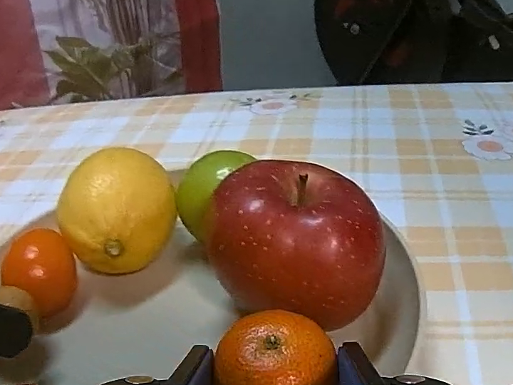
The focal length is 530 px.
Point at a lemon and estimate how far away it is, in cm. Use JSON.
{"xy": [117, 209], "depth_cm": 21.5}
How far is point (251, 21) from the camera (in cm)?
146.6
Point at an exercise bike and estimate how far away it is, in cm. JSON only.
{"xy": [478, 18], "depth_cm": 83.3}
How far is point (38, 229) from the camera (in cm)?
22.6
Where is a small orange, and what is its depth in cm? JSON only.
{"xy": [38, 262], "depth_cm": 21.3}
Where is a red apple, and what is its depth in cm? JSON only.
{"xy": [297, 244], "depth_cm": 17.0}
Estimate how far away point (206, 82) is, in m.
1.089
